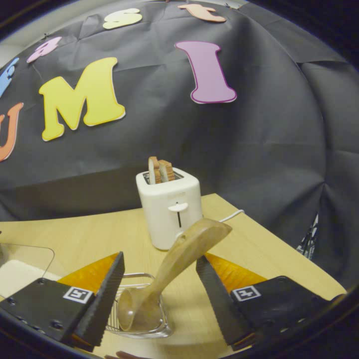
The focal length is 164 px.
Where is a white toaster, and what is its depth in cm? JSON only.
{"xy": [169, 204], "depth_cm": 30.9}
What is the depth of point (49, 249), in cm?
37.6
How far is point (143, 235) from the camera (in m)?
0.424
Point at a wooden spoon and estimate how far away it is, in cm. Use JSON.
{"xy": [185, 249], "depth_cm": 10.8}
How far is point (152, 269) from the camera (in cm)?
29.3
